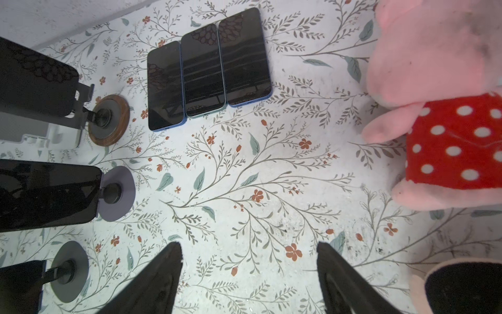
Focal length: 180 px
Seen from the camera, does reaching the pink plush toy @ (436,59) from its right put the hand between the phone @ (166,110) and the pink plush toy @ (436,59)? no
Advising a photographer using on-camera flash on two matching objects: which risks being underexposed, the phone @ (166,110) or the pink plush toy @ (436,59)? the phone
If you cut the photo in half but wanted to keep the phone @ (166,110), which half would you keep, left or right? left
If the robot turned its wrist camera as little as possible so that the pink plush toy @ (436,59) just slipped out of view, would it turn right or left? left
If this scene were split into depth-ordered layers for compositing, would the layer for the phone @ (166,110) sit above the layer for the pink plush toy @ (436,59)? no
